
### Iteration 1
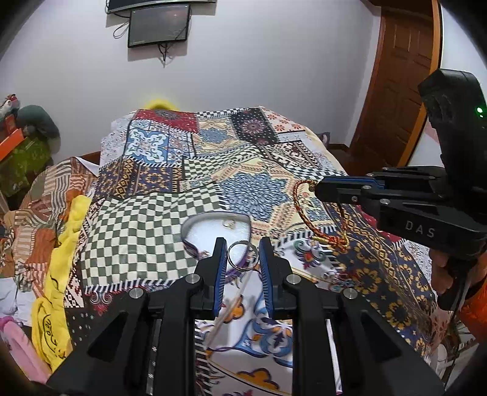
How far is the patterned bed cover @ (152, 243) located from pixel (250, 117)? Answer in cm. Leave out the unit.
64.9

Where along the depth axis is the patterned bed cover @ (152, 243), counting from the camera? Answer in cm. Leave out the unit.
25.5


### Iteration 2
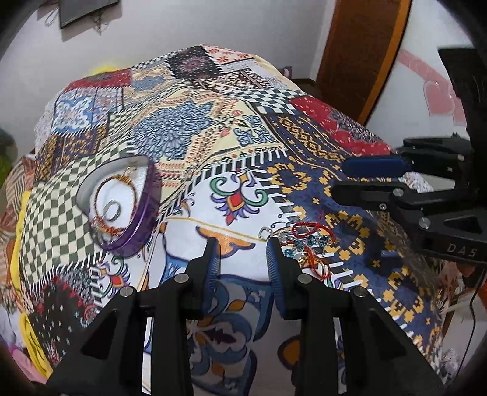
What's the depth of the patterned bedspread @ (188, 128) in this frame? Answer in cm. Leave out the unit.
22.5

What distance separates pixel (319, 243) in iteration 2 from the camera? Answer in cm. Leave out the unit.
12.5


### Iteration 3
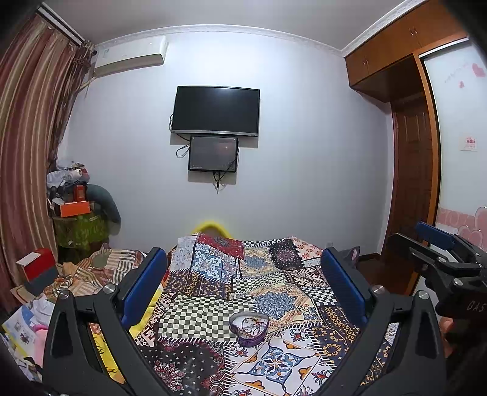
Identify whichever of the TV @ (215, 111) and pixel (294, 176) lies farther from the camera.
pixel (294, 176)

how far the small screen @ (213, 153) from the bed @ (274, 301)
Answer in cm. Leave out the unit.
123.0

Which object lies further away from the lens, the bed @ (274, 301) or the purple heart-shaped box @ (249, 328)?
bed

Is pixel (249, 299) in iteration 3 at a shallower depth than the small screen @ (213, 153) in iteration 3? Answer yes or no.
Yes

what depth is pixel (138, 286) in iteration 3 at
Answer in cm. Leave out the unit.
7.7

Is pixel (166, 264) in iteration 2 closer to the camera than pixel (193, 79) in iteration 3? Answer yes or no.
Yes

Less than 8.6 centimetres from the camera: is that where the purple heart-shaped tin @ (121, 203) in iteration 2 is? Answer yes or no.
No

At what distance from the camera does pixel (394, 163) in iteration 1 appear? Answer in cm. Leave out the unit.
138.8

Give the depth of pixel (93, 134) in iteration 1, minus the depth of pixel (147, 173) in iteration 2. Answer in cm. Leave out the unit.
86.6

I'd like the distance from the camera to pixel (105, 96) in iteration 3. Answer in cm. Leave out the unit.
131.7

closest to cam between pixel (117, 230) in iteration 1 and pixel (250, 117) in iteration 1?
pixel (117, 230) in iteration 1

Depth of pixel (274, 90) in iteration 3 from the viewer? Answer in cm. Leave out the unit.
153.0

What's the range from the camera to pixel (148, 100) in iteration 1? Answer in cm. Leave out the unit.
108.1

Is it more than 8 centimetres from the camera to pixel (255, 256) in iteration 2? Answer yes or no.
Yes

